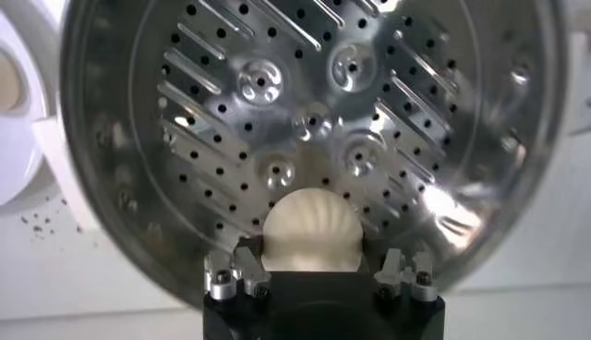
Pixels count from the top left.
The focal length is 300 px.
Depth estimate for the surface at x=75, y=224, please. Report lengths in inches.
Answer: 15.7 inches.
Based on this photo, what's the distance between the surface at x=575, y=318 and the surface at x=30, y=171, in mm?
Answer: 803 millimetres.
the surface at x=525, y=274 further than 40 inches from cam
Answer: Nope.
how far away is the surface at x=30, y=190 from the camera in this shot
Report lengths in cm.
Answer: 38.0 centimetres.
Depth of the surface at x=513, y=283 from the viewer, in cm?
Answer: 51.0 centimetres.
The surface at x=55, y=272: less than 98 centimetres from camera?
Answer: Yep.
